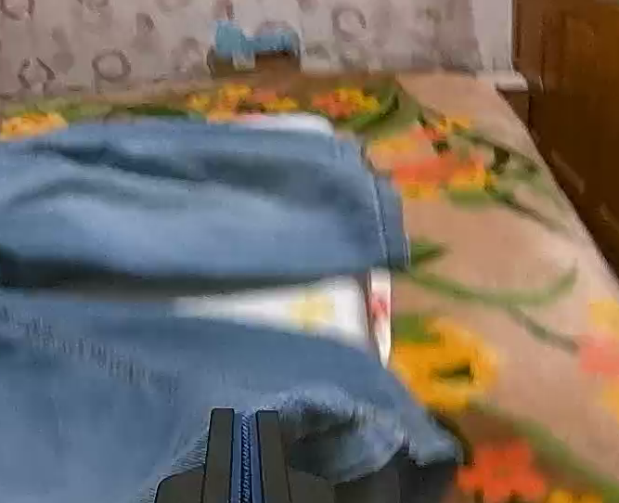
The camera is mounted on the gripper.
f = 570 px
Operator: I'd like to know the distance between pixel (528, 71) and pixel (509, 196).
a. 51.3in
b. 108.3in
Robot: a.
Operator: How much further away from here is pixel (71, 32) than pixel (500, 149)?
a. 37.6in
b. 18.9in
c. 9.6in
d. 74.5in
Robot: a.
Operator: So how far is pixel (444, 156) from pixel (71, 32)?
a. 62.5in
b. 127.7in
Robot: a.
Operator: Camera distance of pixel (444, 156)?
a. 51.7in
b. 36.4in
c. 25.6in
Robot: b.
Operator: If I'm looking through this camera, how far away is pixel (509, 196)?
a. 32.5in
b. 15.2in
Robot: a.
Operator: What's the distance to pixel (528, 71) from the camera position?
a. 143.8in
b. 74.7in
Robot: b.
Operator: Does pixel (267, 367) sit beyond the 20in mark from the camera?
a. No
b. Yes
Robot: a.
